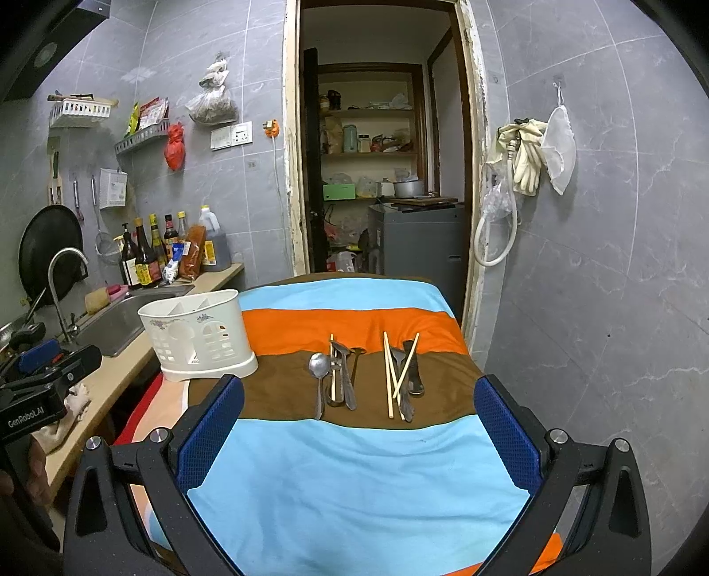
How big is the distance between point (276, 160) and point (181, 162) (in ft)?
1.304

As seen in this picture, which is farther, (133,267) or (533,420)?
(133,267)

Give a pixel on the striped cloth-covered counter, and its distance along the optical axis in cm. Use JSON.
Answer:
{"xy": [355, 479], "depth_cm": 22.7}

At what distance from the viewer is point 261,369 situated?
41.1 cm

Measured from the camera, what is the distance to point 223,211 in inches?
36.16

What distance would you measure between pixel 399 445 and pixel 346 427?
0.216 feet

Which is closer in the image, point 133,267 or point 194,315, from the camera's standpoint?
point 194,315

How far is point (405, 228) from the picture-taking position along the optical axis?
132.3 centimetres

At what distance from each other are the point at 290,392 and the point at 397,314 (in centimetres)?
28.9

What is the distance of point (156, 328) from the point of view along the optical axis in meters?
0.335

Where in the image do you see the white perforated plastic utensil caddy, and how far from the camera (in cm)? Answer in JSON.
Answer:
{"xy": [200, 339], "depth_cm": 35.1}

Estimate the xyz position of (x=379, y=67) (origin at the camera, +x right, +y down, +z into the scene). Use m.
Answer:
(0.184, -1.873, 1.609)

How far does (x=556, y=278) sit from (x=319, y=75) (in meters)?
2.236

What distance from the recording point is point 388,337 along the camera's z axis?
49.0 centimetres

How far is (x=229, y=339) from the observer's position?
37.0cm

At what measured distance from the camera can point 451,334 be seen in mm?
504

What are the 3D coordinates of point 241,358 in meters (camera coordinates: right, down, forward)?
(-0.178, 0.092, 0.390)

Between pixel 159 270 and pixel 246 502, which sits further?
pixel 159 270

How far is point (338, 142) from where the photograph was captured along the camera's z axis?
195.4cm

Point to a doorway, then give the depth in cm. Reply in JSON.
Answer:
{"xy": [381, 169], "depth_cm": 211.8}

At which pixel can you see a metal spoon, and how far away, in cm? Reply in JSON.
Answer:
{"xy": [320, 368], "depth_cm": 39.3}
